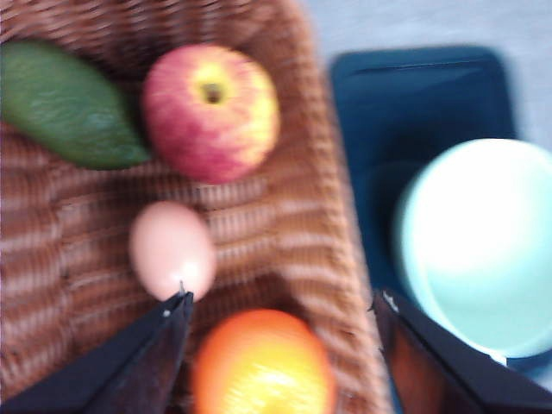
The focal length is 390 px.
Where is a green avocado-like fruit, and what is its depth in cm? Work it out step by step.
Location: (58, 99)
Edge pixels: (48, 148), (94, 69)
Size in pixels = sqrt((94 - 48)^2 + (148 - 69)^2) = 91 px
Physical size: about 4.6 cm
Depth = focal length * physical size / size in pixels = 390 * 4.6 / 91 = 19.7 cm
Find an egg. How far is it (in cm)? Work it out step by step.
Location: (171, 249)
Edge pixels: (129, 250), (215, 250)
Size in pixels = 215 - 129 = 86 px
Physical size: about 4.7 cm
Depth = focal length * physical size / size in pixels = 390 * 4.7 / 86 = 21.3 cm
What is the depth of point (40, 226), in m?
0.223
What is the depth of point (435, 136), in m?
0.310
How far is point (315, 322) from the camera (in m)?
0.243
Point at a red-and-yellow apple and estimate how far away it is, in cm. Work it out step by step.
Location: (210, 103)
Edge pixels: (196, 45), (227, 180)
Size in pixels = sqrt((227 - 196)^2 + (180 - 45)^2) = 139 px
Physical size: about 7.1 cm
Depth = focal length * physical size / size in pixels = 390 * 7.1 / 139 = 19.9 cm
